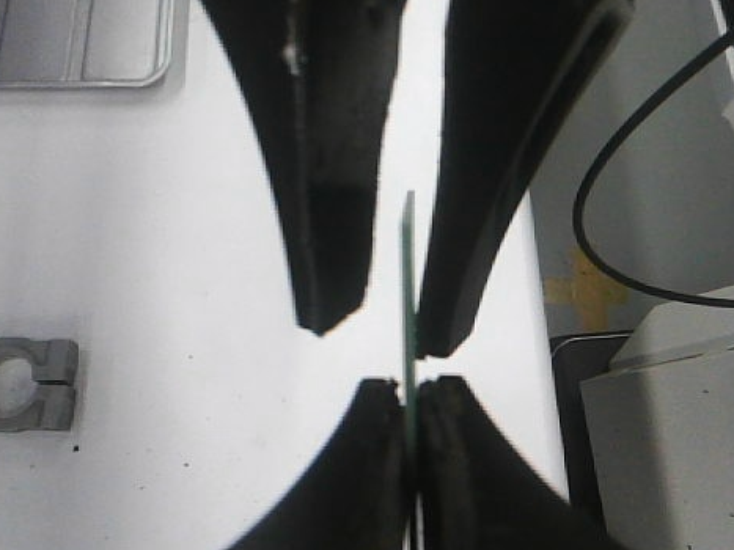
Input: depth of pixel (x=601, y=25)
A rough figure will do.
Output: roughly 130 mm
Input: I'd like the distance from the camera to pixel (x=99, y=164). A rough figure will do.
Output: roughly 392 mm
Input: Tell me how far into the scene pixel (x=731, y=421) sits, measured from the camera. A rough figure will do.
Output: roughly 683 mm
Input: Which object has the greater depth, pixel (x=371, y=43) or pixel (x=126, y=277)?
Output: pixel (x=126, y=277)
